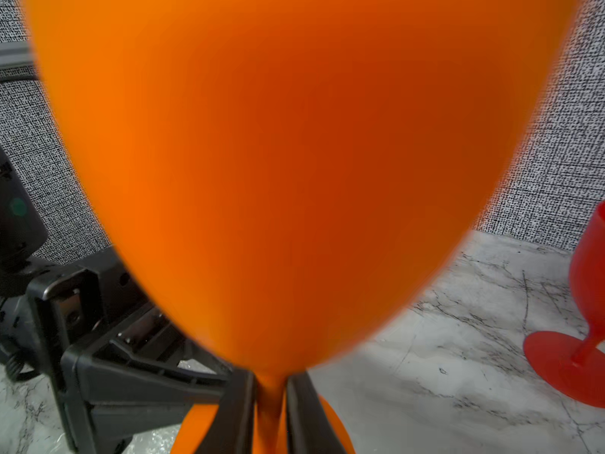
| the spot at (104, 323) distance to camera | 0.122 m |
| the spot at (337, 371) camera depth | 0.319 m |
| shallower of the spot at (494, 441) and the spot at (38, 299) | the spot at (38, 299) |
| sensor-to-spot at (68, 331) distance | 0.108 m |
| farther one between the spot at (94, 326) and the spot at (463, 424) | the spot at (463, 424) |
